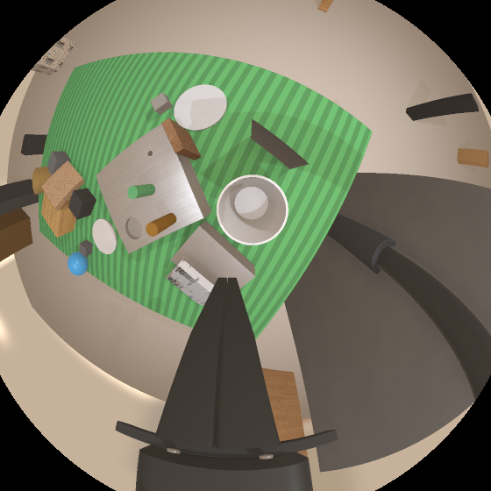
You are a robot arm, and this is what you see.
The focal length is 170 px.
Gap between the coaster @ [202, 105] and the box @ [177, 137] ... 0.005 m
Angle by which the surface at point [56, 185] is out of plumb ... 44 degrees
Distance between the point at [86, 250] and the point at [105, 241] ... 0.072 m
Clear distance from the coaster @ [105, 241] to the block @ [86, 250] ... 0.017 m
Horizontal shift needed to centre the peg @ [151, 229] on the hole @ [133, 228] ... 0.080 m
